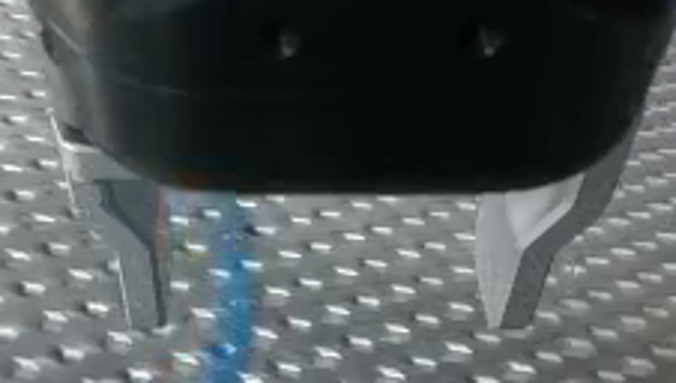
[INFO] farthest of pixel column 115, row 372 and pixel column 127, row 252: Pixel column 115, row 372
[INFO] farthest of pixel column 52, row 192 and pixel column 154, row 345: Pixel column 52, row 192
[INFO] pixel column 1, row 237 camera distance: 11 inches
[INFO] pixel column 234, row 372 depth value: 10 inches
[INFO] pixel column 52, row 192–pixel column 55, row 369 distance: 3 inches
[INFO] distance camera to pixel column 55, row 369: 10 inches
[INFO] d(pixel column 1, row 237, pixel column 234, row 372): 4 inches
